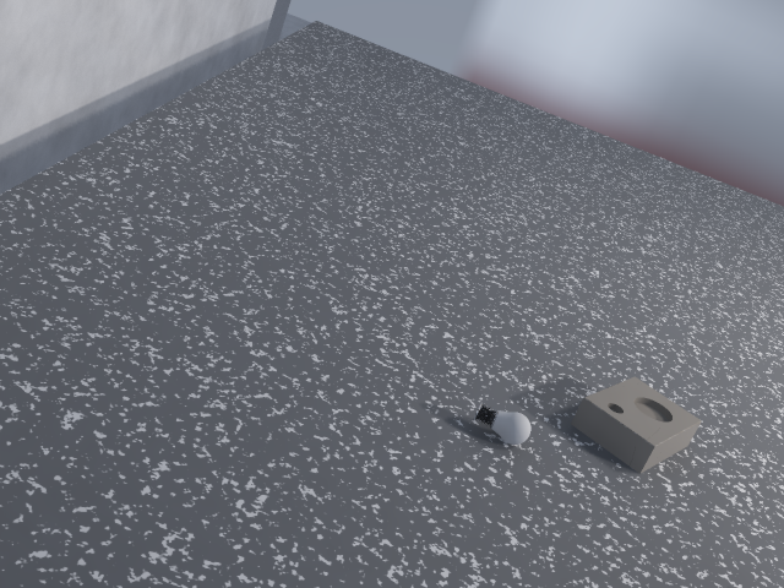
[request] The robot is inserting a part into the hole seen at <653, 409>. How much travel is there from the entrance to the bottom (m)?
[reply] Around 0.005 m
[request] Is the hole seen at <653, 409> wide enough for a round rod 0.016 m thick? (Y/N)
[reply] Y
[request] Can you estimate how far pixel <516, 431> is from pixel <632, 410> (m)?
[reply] Around 0.102 m
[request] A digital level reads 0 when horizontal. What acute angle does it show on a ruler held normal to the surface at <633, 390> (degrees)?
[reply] Around 90°
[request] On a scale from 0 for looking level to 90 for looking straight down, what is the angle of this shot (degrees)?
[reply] Around 24°
